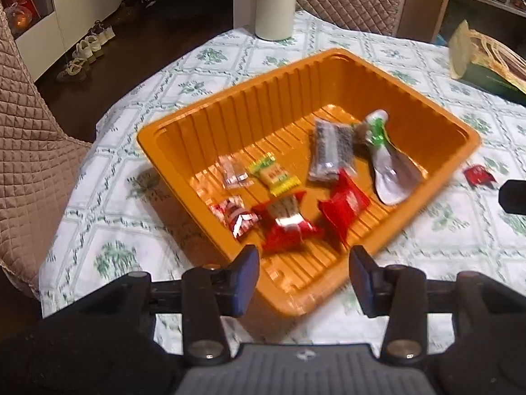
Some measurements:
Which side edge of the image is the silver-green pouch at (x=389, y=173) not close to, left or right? left
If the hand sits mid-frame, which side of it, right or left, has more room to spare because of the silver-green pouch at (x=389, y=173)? left
